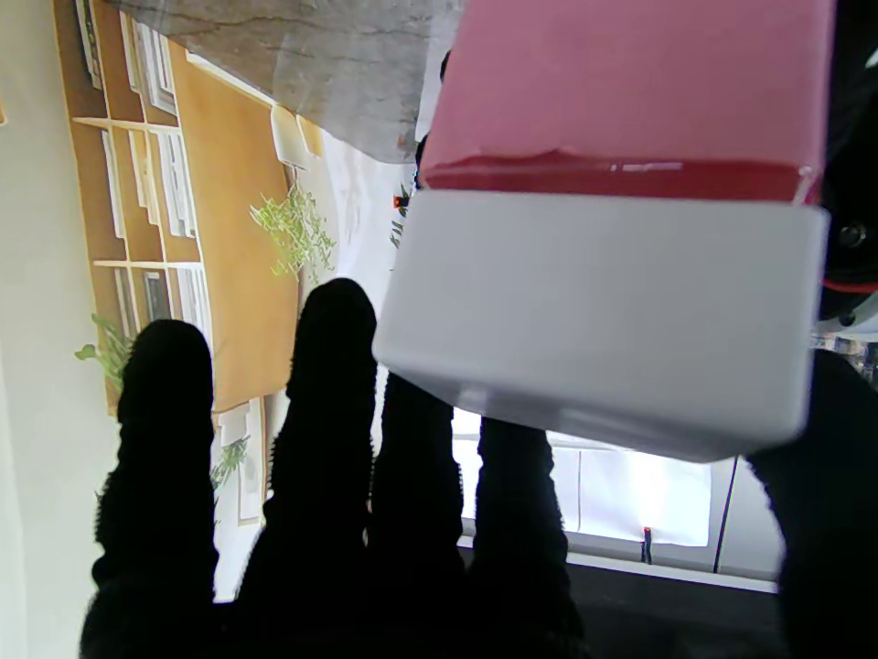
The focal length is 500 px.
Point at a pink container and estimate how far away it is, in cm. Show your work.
Pixel: (633, 83)
Edge pixels: (441, 91), (825, 101)
Apparent size = sqrt((825 - 441)^2 + (101 - 91)^2) = 384 px
Physical size: about 5.7 cm
Distance from the camera = focal length * physical size / apparent size = 500 * 5.7 / 384 = 7.4 cm
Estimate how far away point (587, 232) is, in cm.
7.6
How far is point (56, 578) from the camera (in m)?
0.330
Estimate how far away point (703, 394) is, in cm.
6.7
